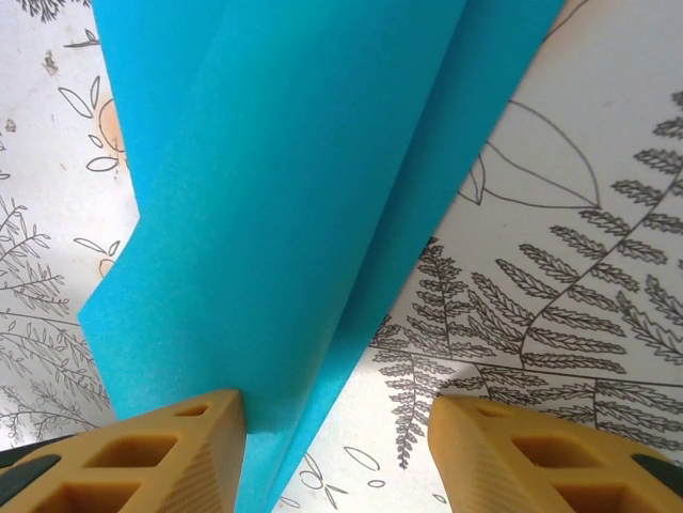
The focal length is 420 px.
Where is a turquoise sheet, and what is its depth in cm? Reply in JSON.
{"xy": [304, 144], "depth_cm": 7.0}
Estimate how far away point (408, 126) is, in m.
0.067
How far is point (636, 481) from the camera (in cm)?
5.8
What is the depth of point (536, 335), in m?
0.075
